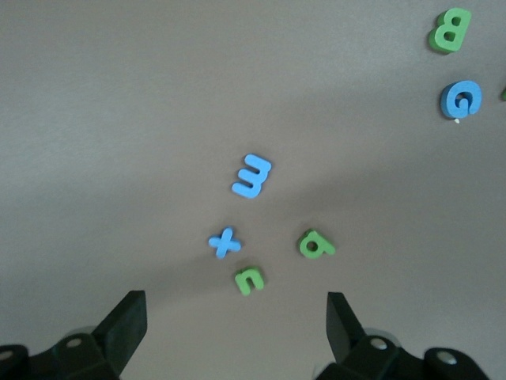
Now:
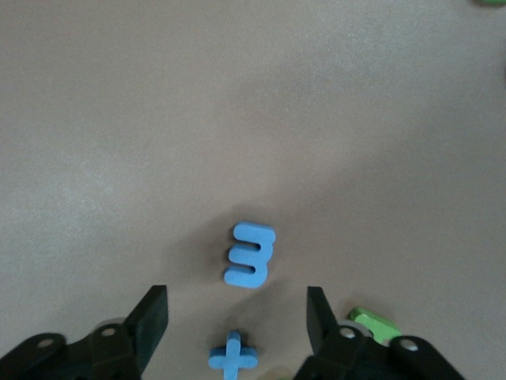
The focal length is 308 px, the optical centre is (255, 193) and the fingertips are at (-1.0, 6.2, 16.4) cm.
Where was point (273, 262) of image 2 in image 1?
[266, 183]
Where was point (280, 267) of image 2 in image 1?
[269, 189]
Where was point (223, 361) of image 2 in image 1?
[218, 242]
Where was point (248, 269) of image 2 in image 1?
[248, 185]
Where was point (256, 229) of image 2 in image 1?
[260, 160]
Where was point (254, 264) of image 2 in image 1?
[253, 182]
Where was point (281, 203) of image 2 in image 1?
[281, 147]
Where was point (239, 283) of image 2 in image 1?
[240, 192]
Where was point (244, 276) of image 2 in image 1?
[245, 188]
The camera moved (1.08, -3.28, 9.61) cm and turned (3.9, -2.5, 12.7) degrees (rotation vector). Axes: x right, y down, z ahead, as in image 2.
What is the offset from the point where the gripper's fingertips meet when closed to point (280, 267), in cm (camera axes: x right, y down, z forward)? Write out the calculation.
Match in image 1: (269, 189)
Lens distortion: small
Without the rotation = (269, 189) rotated by (-3.9, 2.5, -12.7) degrees = (284, 205)
Disparity in y = 205 - 267 = -62 px
Pixels from centre = 205 - 193 = 12 px
Depth = (focal length * move down - pixels from centre * move ahead) / disparity = (308 * (-3.28) - 12 * 9.61) / (-62) = (-1010.24 - 115.32) / (-62) = -1125.56 / (-62) = 18.2 cm
Right of the camera = (x - centre x) * depth / focal length = (280 - 255) * 18.2 / 308 = 1.5 cm
Down from the camera = (y - centre y) * depth / focal length = (267 - 193) * 18.2 / 308 = 4.4 cm
From the fingertips = (right, down, depth) - fingertips = (1.5, 4.4, 18.2) - (-1.0, 6.2, 16.4) = (2.5, -1.8, 1.8) cm
Would the fingertips close on that exact spot? no
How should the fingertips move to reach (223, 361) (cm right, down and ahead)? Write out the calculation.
Match in image 1: (218, 242)
Lens distortion: small
Without the rotation = (218, 242) rotated by (-3.9, 2.5, -12.7) degrees = (245, 269)
Disparity in y = 269 - 361 = -92 px
Pixels from centre = 269 - 193 = 76 px
Depth = (focal length * move down - pixels from centre * move ahead) / disparity = (308 * (-3.28) - 76 * 9.61) / (-92) = (-1010.24 - 730.36) / (-92) = -1740.6 / (-92) = 18.9 cm
Right of the camera = (x - centre x) * depth / focal length = (223 - 255) * 18.9 / 308 = -2.0 cm
Down from the camera = (y - centre y) * depth / focal length = (361 - 193) * 18.9 / 308 = 10.3 cm
From the fingertips = (right, down, depth) - fingertips = (-2.0, 10.3, 18.9) - (-1.0, 6.2, 16.4) = (-1.0, 4.1, 2.5) cm
Would the fingertips close on that exact spot? no
